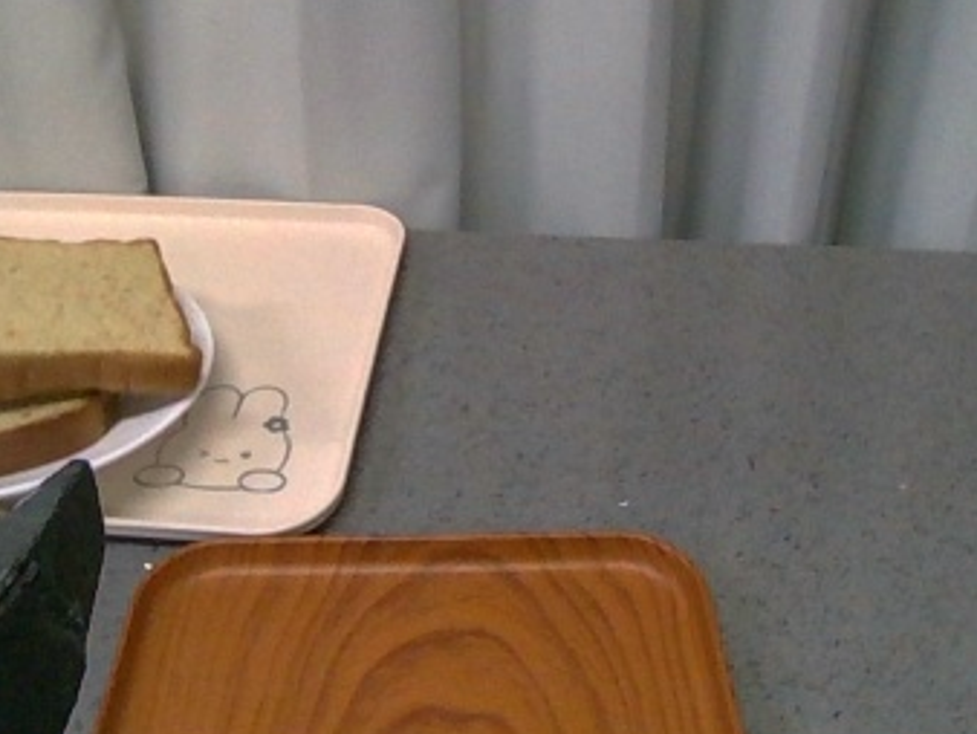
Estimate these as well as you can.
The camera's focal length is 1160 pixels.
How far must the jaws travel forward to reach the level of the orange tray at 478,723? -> 0.183 metres.
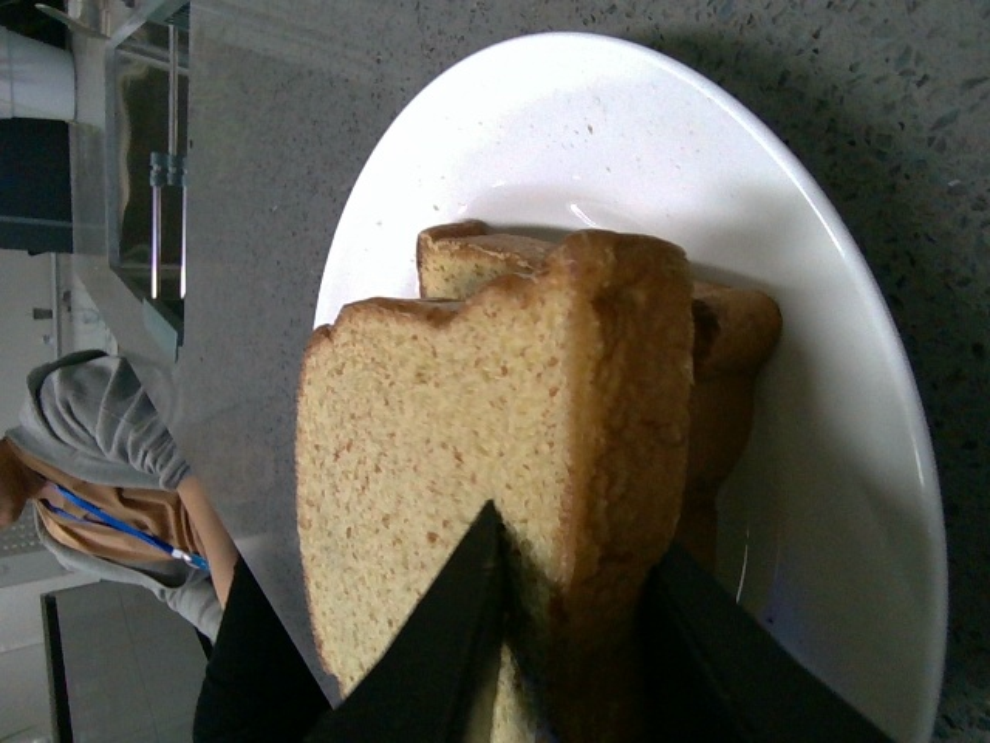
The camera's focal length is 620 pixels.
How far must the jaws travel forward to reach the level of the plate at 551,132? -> 0.077 metres.
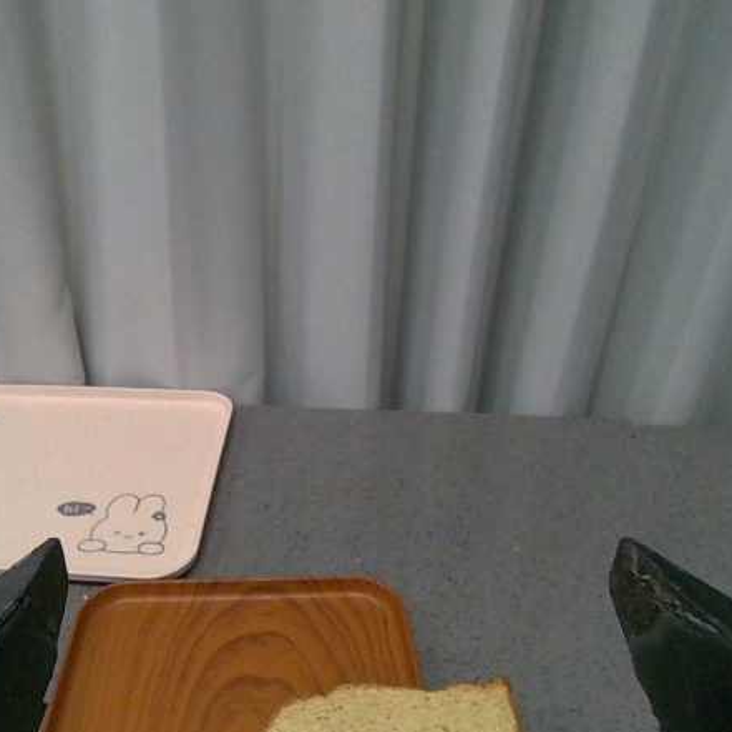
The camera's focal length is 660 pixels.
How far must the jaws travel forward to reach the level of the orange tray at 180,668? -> 0.200 metres.
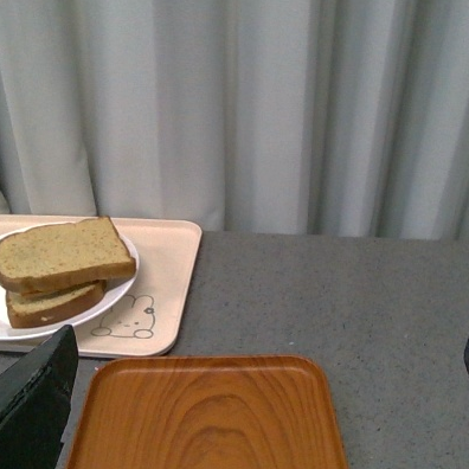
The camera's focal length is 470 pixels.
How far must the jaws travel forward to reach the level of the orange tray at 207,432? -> 0.183 metres.
